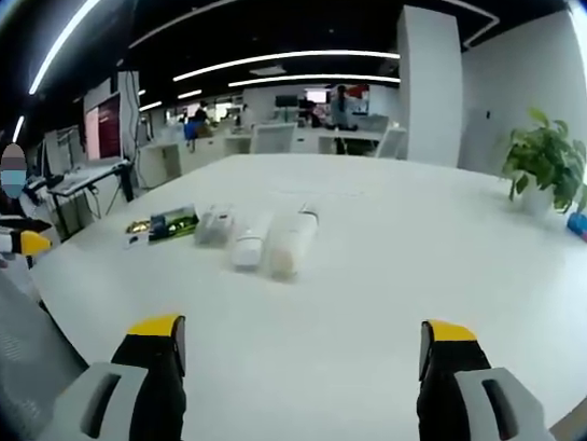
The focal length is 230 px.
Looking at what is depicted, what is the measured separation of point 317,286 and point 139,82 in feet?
20.534

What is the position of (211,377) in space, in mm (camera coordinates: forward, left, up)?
(162, 75, -145)

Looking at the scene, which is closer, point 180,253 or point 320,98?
point 180,253

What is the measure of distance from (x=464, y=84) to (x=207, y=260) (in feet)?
13.958

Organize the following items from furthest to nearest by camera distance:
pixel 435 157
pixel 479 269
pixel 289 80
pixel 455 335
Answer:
1. pixel 289 80
2. pixel 435 157
3. pixel 479 269
4. pixel 455 335

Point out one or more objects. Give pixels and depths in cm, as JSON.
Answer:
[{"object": "white table", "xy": [387, 303], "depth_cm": 24.4}]

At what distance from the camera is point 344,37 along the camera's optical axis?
3369 millimetres

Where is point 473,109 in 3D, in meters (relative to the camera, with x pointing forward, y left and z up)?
(2.374, -2.793, 1.697)

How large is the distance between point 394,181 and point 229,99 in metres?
5.904

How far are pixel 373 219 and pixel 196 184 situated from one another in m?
0.582

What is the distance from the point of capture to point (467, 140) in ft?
8.724

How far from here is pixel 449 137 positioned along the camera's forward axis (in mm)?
2244

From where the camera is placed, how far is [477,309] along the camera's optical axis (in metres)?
0.203

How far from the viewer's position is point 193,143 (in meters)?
2.715

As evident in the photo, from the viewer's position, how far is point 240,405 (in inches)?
5.49

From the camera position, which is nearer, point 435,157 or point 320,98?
point 435,157

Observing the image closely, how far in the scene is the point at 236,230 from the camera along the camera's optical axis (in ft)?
1.384

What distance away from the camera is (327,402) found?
0.468ft
